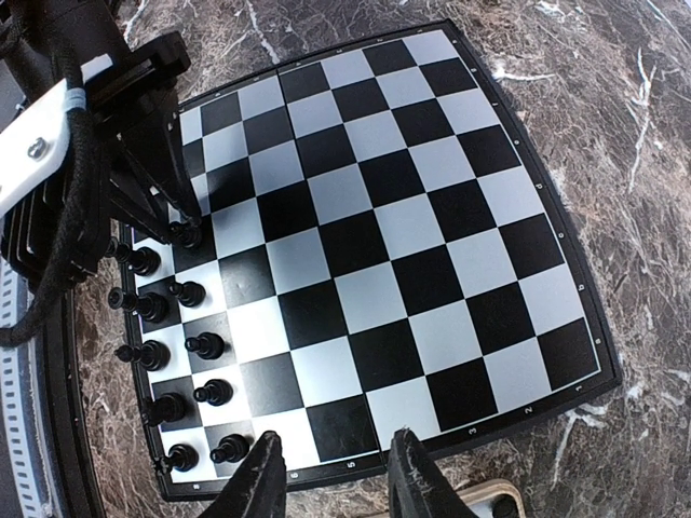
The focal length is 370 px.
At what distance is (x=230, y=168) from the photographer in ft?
0.754

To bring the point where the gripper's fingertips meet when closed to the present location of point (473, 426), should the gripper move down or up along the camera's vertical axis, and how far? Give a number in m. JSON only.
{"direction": "down", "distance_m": 0.033}

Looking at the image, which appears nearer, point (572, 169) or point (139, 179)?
point (139, 179)

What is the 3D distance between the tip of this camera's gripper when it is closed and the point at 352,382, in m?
0.091

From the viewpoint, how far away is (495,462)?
0.571 feet

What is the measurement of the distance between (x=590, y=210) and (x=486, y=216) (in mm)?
81

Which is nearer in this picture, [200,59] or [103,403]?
[103,403]

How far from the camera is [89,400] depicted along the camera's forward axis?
22.3cm

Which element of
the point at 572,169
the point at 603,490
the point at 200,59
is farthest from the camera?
the point at 200,59

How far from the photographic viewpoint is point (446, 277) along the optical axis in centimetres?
18.9

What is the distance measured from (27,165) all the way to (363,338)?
165mm

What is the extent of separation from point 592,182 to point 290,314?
0.212 meters

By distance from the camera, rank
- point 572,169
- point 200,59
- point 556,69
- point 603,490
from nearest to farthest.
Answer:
point 603,490
point 572,169
point 556,69
point 200,59

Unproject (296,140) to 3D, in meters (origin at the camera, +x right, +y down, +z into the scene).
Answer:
(-0.025, -0.076, 0.227)

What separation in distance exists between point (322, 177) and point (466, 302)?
0.109 m

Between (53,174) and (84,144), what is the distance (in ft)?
0.043

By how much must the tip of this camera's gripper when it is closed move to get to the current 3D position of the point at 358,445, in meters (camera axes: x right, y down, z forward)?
(0.012, 0.044, 0.081)

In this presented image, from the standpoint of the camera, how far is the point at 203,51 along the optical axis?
0.962ft

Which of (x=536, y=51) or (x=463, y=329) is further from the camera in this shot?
(x=536, y=51)

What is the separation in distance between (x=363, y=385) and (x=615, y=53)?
13.44 inches

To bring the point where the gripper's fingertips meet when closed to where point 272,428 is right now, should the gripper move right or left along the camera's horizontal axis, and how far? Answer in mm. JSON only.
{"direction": "left", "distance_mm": 34}

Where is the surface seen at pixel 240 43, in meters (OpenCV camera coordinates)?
(-0.086, -0.194, 0.287)

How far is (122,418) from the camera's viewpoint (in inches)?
8.50

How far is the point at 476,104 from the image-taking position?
0.699 feet

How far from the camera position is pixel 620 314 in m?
0.180

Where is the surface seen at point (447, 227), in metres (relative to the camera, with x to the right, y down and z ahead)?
(0.061, -0.018, 0.196)

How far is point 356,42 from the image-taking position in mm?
244
